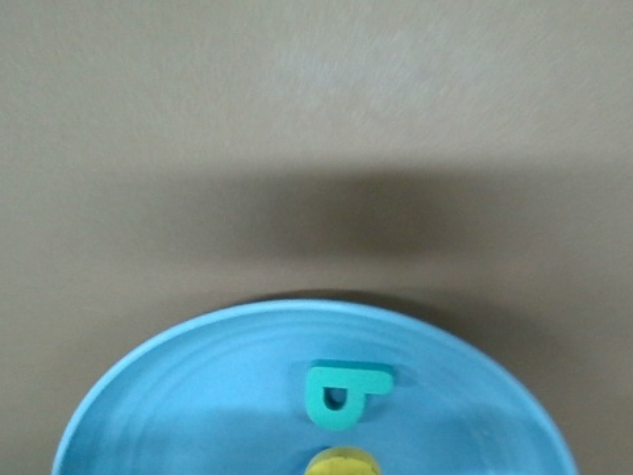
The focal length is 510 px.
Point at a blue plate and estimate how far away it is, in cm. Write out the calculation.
Pixel: (177, 448)
Endpoints: (60, 442), (563, 441)
Size in pixels = √((563 − 60)² + (442 − 441)²) = 503 px
Real size ≈ 17.1 cm
Depth = focal length × real size / size in pixels = 510 × 17.1 / 503 = 17.3 cm
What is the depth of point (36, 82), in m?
0.16
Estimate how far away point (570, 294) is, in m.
0.18
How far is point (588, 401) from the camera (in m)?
0.19
